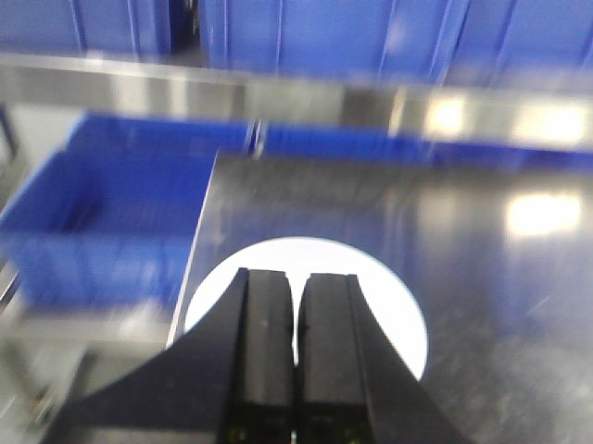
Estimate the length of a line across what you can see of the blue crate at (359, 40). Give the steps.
Physical size ≈ 30.4 cm
Edges: (202, 40), (456, 40)
Apparent size = 456 - 202 = 254 px
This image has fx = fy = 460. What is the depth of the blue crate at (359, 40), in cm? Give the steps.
Distance = focal length · physical size / apparent size = 460 · 30.4 / 254 = 55.1 cm
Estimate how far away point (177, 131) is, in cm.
113.3
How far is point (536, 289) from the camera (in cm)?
43.7
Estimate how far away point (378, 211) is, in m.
0.524
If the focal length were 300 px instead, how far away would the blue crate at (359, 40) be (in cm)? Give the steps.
Distance = focal length · physical size / apparent size = 300 · 30.4 / 254 = 35.9 cm
